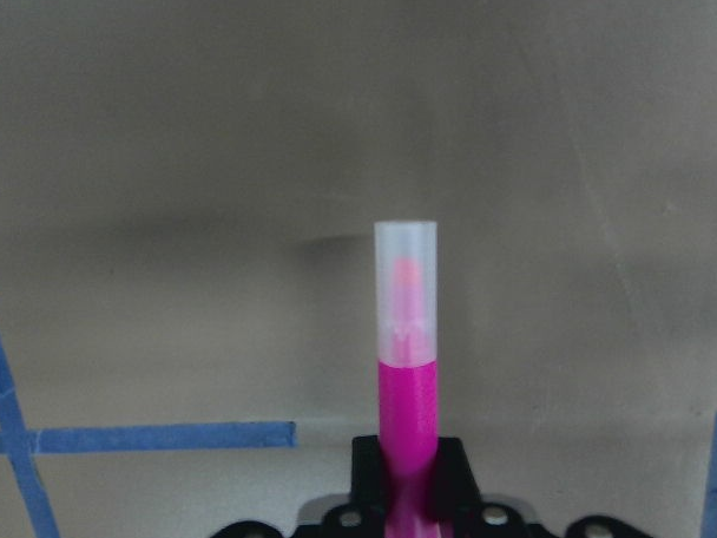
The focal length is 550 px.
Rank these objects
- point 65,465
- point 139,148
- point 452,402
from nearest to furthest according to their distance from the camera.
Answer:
point 139,148
point 452,402
point 65,465

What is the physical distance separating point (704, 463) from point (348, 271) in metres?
0.138

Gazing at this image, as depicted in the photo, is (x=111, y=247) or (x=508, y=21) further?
(x=111, y=247)

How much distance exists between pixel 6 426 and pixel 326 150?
158 millimetres

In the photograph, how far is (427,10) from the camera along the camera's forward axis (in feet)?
0.471

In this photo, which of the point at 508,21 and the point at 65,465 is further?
the point at 65,465

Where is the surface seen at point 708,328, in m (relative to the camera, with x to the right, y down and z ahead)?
(0.109, 0.019, 0.169)

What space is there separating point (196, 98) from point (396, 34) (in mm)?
58

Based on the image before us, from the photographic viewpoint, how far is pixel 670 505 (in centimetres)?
19.1

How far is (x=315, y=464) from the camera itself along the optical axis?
0.647 ft

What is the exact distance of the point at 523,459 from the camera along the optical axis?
0.190m

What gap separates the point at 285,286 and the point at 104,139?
69mm

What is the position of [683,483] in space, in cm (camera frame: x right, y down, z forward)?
(11.2, 7.4, 18.7)

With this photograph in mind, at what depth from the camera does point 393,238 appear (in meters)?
0.142

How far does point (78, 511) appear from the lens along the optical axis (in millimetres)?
215

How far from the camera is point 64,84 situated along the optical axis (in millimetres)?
160

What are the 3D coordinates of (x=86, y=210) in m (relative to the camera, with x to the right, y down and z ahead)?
(-0.084, -0.018, 0.172)

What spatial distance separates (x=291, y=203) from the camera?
0.165m

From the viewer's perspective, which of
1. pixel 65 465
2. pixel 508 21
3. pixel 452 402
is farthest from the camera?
pixel 65 465

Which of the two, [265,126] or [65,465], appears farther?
[65,465]

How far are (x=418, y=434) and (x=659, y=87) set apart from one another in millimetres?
112

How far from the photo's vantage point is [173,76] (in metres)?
0.154

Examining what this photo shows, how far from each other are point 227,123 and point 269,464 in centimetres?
11.9
